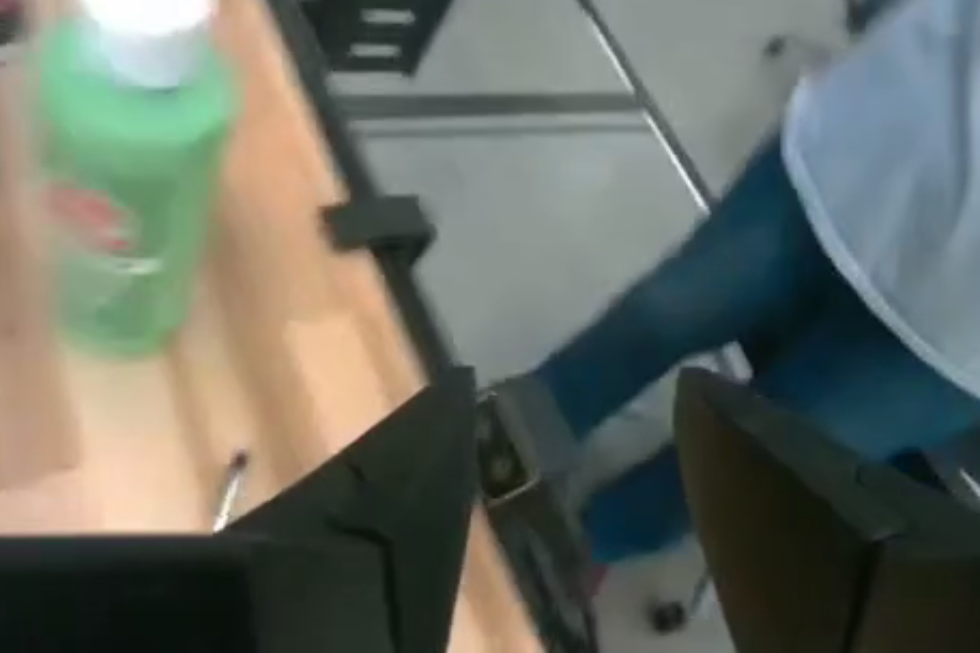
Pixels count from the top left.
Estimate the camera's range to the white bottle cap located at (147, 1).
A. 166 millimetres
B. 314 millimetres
A.
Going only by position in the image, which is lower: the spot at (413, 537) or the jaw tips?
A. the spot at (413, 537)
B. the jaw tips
A.
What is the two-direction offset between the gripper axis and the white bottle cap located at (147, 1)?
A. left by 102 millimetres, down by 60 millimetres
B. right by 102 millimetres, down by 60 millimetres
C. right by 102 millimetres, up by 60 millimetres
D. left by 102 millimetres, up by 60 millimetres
D.
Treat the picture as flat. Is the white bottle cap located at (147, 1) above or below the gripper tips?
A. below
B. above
B.
